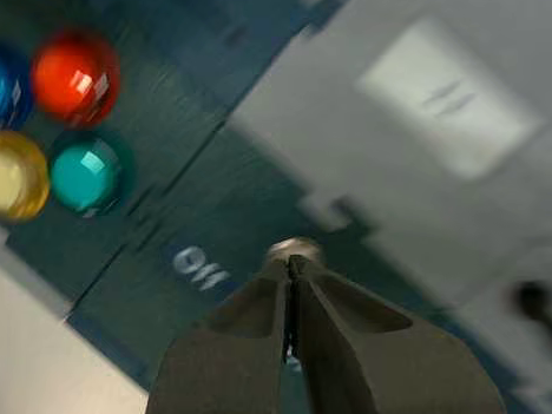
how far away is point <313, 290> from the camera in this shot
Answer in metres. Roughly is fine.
I'd estimate 0.11 metres.
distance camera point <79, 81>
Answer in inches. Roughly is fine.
6 inches from the camera.
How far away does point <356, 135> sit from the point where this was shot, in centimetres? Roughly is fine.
That's 16 centimetres.
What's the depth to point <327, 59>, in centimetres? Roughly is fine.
It's about 15 centimetres away.
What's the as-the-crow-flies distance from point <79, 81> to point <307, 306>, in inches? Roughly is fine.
Around 4 inches.
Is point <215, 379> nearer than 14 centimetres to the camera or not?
Yes
